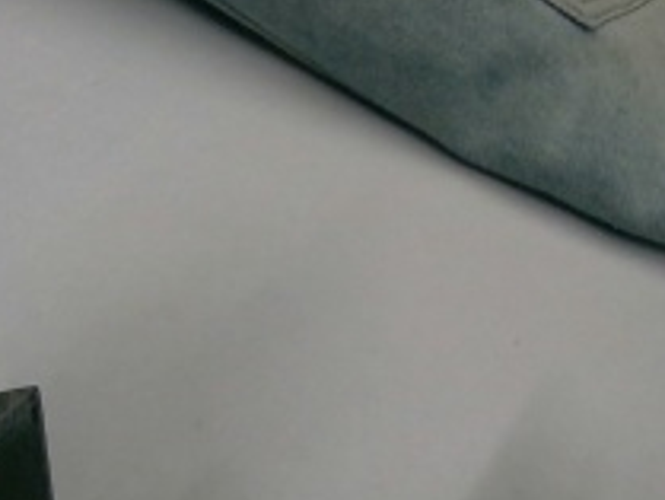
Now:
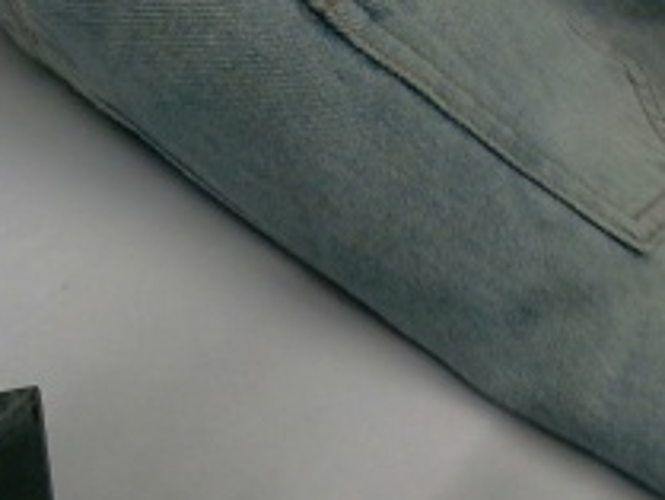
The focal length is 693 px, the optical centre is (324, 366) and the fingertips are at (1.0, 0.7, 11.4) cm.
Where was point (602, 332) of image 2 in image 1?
[558, 92]
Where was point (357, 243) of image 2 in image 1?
[348, 21]
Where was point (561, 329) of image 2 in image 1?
[522, 90]
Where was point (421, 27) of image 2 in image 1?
out of view
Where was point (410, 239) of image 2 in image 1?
[392, 12]
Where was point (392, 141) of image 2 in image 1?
out of view
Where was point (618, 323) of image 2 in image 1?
[571, 87]
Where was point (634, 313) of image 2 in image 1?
[584, 80]
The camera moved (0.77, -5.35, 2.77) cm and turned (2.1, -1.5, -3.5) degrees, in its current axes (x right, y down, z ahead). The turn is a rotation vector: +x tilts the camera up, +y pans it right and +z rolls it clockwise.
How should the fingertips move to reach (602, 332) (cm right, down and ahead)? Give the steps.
Match in image 1: (558, 92)
Lens distortion: small
With the camera's turn undone = (558, 92) rotated by (-2.1, 1.5, 3.5) degrees = (591, 134)
Disparity in y = 134 - 332 = -198 px
Pixels from centre = 134 - 366 = -232 px
Depth = (focal length * move down - pixels from centre * move ahead) / disparity = (693 * (-5.35) - (-232) * 2.77) / (-198) = (-3707.55 - (-642.64)) / (-198) = -3064.91 / (-198) = 15.5 cm
Right of the camera = (x - centre x) * depth / focal length = (602 - 324) * 15.5 / 693 = 6.2 cm
Down from the camera = (y - centre y) * depth / focal length = (332 - 366) * 15.5 / 693 = -0.8 cm
Offset = (right, down, depth) - fingertips = (6.2, -0.8, 15.5) - (1.0, 0.7, 11.4) = (5.2, -1.5, 4.1) cm
Between the fingers? no
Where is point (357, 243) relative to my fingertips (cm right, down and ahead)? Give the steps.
Match in image 1: (348, 21)
Lens distortion: small
With the camera's turn undone = (348, 21) rotated by (-2.1, 1.5, 3.5) degrees = (386, 54)
Disparity in y = 54 - 243 = -189 px
Pixels from centre = 54 - 366 = -312 px
Depth = (focal length * move down - pixels from centre * move ahead) / disparity = (693 * (-5.35) - (-312) * 2.77) / (-189) = (-3707.55 - (-864.24)) / (-189) = -2843.31 / (-189) = 15.0 cm
Right of the camera = (x - centre x) * depth / focal length = (357 - 324) * 15.0 / 693 = 0.7 cm
Down from the camera = (y - centre y) * depth / focal length = (243 - 366) * 15.0 / 693 = -2.7 cm
Offset = (right, down, depth) - fingertips = (0.7, -2.7, 15.0) - (1.0, 0.7, 11.4) = (-0.3, -3.4, 3.6) cm
Between the fingers? no
